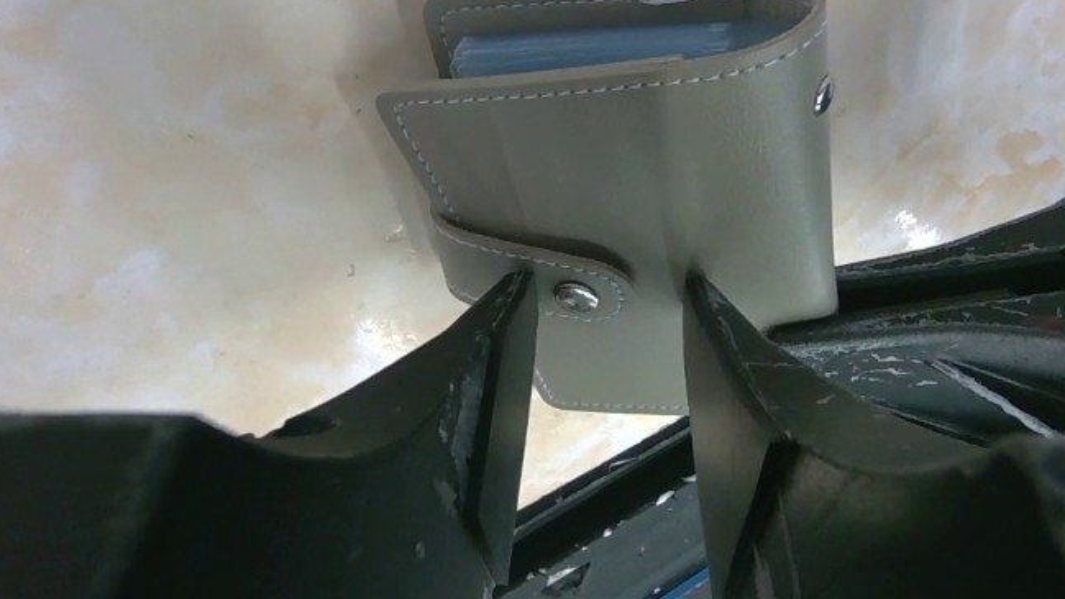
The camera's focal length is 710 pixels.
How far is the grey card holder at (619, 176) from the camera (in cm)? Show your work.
Real span ≈ 7.5 cm
Opposite edges: (432, 203), (829, 188)
Span in the image = √((829 − 432)² + (203 − 188)²) = 397 px
Distance from the camera = focal length × real span ÷ span in the image = 710 × 7.5 ÷ 397 = 13.4 cm
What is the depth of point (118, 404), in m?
0.144
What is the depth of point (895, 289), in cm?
15.4
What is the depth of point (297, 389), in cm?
16.3
